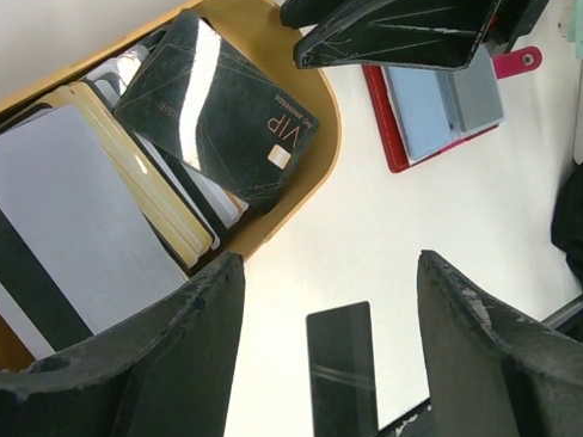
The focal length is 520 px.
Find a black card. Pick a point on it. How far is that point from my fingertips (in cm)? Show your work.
Where the fingertips would meet: pixel (328, 260), depth ≈ 14.9 cm
Black card: pixel (202, 103), depth ≈ 21.8 cm
Forward = object depth − fingertip depth = 21.8 − 14.9 = 6.9 cm
Right of the fingertips ≈ -5.4 cm
Down from the fingertips ≈ -5.8 cm
Distance = √(forward² + right² + down²) = √(6.9² + (-5.4)² + (-5.8)²) = 10.5 cm
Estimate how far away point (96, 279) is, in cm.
17.8
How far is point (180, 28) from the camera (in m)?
0.207
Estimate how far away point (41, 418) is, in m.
0.046
